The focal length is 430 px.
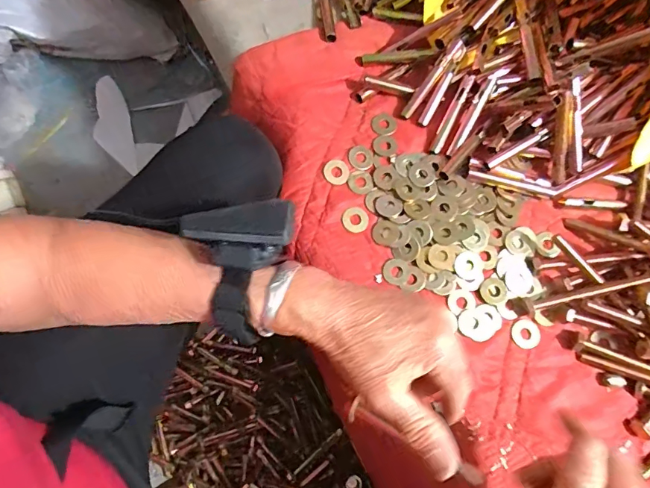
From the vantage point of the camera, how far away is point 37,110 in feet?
2.826

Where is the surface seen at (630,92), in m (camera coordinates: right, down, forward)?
(0.281, -0.139, 0.392)

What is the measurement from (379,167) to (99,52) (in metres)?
0.777

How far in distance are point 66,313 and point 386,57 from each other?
37.7cm

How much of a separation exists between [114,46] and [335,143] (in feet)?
2.312

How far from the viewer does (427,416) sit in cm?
25.5

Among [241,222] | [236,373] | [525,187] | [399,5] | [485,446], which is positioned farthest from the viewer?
[236,373]

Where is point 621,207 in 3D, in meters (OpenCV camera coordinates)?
(0.288, -0.035, 0.415)

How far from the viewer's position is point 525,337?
0.377 metres

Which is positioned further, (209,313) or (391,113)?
(391,113)

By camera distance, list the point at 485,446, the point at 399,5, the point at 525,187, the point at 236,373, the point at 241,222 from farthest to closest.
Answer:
1. the point at 236,373
2. the point at 399,5
3. the point at 525,187
4. the point at 485,446
5. the point at 241,222

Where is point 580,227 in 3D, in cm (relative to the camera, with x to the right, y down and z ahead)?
(24.2, -1.6, 40.4)

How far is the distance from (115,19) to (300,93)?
0.618m

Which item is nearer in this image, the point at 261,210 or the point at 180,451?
the point at 261,210

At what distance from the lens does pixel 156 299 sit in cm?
28.3

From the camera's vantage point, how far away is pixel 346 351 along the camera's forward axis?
267 mm

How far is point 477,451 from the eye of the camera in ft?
1.138

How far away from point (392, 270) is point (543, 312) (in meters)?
0.139

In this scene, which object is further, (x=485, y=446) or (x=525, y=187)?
(x=525, y=187)

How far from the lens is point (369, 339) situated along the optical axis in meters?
0.266

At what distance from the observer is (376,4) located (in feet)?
1.582

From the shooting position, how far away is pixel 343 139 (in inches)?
16.63

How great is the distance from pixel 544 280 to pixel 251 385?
458mm
